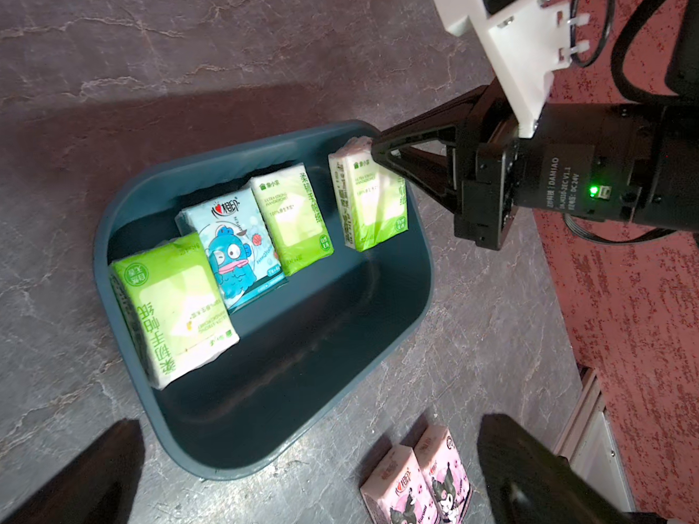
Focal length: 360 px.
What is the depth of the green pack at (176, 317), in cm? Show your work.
Physical size ≈ 7.0 cm
Opposite edges: (150, 250), (196, 367)
Size in pixels = √((196 − 150)² + (367 − 250)²) = 126 px
Distance = focal length × physical size / size in pixels = 360 × 7.0 / 126 = 20.0 cm
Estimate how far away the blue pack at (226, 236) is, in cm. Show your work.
Physical size ≈ 6.9 cm
Opposite edges: (210, 200), (255, 297)
Size in pixels = √((255 − 210)² + (297 − 200)²) = 107 px
Distance = focal length × physical size / size in pixels = 360 × 6.9 / 107 = 23.2 cm
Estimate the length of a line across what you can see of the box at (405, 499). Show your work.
Physical size ≈ 5.8 cm
Opposite edges: (370, 515), (429, 490)
Size in pixels = √((429 − 370)² + (515 − 490)²) = 64 px
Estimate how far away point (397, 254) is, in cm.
33.6
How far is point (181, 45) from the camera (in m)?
0.274
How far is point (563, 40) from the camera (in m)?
0.173
